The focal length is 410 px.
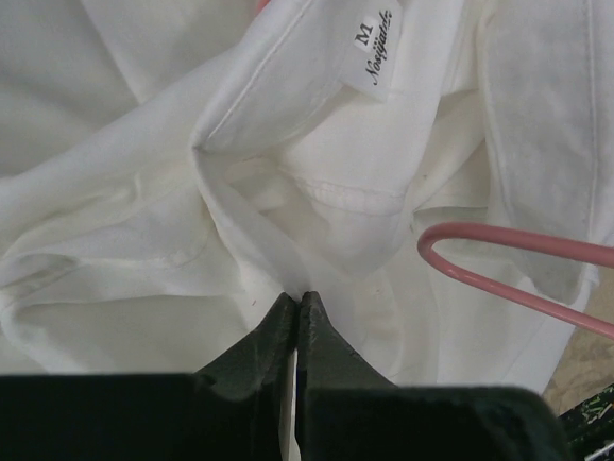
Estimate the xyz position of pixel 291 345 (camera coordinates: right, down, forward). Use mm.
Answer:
(-4, 27, 98)

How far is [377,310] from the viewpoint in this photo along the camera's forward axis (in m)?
0.182

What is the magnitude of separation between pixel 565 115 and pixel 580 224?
0.112 feet

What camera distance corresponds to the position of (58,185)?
126mm

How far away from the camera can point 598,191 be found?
0.120 m

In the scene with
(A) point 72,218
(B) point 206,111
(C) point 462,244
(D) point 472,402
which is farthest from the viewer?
(C) point 462,244

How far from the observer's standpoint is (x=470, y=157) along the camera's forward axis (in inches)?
6.61

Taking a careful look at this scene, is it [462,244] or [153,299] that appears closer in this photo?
[153,299]

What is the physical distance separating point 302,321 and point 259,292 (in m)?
0.038

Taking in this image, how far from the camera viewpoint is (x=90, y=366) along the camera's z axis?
0.476ft

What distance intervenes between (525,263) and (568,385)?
6.53 inches

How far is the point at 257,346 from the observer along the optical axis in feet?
0.304

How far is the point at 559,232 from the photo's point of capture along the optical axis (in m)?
0.131

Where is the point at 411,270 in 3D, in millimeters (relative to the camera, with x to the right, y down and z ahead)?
(48, 18, 186)

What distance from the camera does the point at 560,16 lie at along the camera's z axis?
4.45 inches

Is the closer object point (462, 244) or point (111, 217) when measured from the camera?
point (111, 217)

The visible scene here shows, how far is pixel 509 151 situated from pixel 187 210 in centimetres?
10.9

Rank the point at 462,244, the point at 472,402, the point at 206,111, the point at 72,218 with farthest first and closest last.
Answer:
the point at 462,244 > the point at 72,218 > the point at 206,111 > the point at 472,402

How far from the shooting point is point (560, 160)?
0.125 m

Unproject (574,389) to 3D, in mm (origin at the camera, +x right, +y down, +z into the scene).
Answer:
(173, 103, 257)

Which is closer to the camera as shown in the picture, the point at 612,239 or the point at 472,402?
the point at 472,402

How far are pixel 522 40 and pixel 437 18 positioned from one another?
0.027 metres

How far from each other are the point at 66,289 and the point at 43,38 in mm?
78
